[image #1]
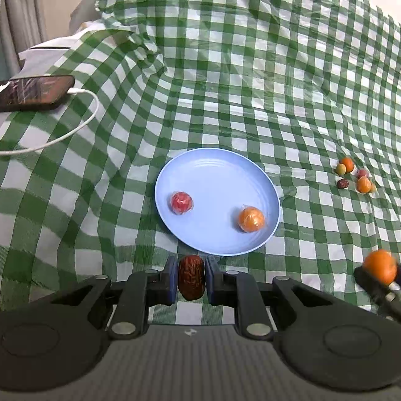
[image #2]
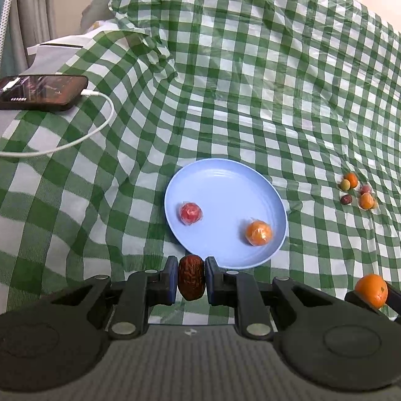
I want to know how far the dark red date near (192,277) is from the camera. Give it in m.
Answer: 0.128
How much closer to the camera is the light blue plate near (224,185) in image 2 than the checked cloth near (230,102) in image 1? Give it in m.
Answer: 0.132
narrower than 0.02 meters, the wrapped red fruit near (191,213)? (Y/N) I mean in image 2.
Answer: N
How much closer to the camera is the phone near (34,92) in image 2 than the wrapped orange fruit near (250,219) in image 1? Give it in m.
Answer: 0.111
